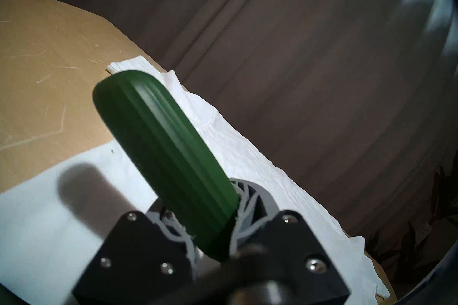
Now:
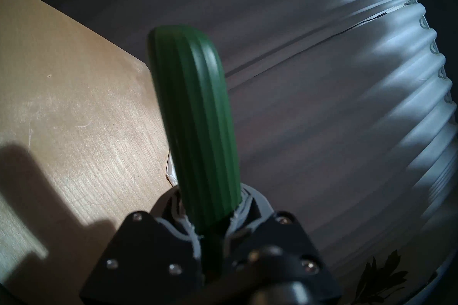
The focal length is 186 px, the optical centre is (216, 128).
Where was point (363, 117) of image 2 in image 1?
[376, 9]
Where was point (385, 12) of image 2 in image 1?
out of view
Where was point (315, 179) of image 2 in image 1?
[349, 92]
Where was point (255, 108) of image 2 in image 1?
[255, 38]
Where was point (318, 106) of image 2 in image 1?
[322, 11]
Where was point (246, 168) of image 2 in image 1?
[267, 105]
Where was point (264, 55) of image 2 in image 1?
out of view
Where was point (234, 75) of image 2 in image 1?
[219, 13]
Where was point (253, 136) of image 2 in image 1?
[262, 68]
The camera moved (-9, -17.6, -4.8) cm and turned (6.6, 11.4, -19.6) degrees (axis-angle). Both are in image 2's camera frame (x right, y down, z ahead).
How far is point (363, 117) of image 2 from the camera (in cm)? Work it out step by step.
In image 1: (376, 9)
Lens distortion: too large to triangulate
Estimated depth ≈ 106.3 cm
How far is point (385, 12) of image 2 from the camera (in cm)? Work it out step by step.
In image 1: out of view, so can't triangulate
Estimated depth ≈ 100.3 cm
